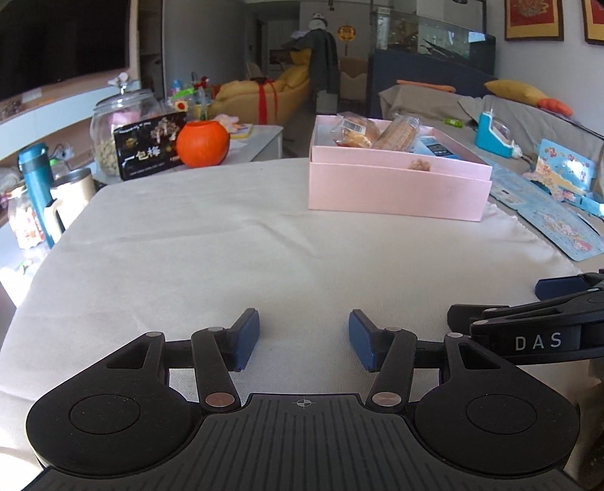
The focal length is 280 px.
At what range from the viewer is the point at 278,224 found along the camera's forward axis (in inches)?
10.08

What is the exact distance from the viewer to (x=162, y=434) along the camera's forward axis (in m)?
0.045

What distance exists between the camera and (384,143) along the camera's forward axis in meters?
0.301

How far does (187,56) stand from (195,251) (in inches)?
147.51

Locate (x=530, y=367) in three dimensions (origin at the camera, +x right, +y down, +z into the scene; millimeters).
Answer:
(143, 73, 121)

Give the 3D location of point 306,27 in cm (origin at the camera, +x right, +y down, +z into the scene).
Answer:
(7.4, -436.7, 429.4)

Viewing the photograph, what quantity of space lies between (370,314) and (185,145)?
2.250ft

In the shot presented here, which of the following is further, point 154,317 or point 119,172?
point 119,172

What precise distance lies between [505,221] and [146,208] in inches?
16.47

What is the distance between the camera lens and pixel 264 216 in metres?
0.268

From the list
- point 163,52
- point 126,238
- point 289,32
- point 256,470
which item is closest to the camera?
point 256,470

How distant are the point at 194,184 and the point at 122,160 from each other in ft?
1.655

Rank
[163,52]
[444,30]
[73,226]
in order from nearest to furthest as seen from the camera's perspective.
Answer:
1. [73,226]
2. [444,30]
3. [163,52]

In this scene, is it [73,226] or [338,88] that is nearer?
[73,226]

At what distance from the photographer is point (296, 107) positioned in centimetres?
187.8

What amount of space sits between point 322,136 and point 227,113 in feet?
5.283

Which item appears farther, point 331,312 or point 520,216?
point 520,216

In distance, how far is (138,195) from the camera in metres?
0.319

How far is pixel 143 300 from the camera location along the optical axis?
172mm

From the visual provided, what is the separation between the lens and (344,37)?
14.006 ft

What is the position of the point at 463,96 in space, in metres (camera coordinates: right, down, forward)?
(1.077, -1.029, 1.466)

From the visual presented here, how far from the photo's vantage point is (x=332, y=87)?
1785mm

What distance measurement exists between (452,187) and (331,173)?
12.5 centimetres
